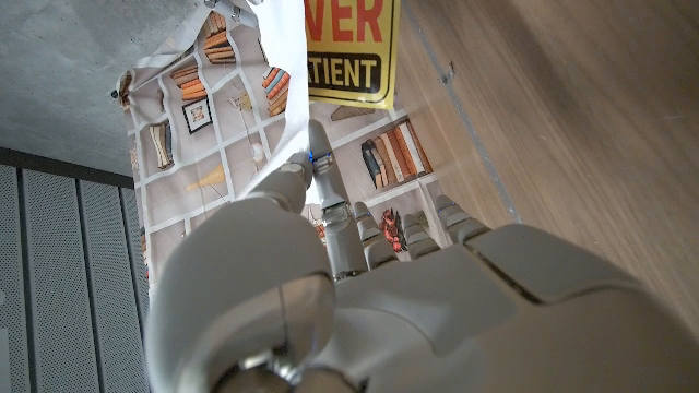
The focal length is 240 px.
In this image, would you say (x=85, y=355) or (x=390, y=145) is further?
(x=85, y=355)

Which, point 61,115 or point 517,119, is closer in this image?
point 517,119

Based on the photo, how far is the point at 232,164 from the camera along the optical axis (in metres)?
0.728

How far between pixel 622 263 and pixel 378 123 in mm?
530

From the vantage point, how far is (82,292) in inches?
42.68

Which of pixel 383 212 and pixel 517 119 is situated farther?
pixel 383 212

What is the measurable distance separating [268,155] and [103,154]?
1.224 meters

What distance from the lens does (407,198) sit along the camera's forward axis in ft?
1.909

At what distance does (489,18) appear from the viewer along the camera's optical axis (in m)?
0.200

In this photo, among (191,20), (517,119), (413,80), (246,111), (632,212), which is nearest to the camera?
(632,212)

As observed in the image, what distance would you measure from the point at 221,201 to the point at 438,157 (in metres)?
0.599

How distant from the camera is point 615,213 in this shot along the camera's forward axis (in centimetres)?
15.8

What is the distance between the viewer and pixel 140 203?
79.1 cm

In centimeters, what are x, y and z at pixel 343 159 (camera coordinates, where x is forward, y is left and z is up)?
(64.2, 0.2, 10.5)

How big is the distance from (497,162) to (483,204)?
0.103m

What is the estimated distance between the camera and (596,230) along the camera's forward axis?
178 mm

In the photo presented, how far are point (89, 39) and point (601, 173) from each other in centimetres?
133.9

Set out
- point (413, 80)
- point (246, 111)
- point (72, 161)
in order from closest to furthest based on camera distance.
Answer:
1. point (413, 80)
2. point (246, 111)
3. point (72, 161)

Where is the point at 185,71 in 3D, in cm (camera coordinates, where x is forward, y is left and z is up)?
(84.9, 55.6, 42.3)

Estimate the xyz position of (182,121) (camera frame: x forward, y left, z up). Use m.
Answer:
(0.816, 0.541, 0.251)

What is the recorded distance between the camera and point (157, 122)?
2.779 feet

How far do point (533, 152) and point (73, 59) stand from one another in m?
1.378

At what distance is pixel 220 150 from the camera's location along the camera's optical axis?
75.1cm
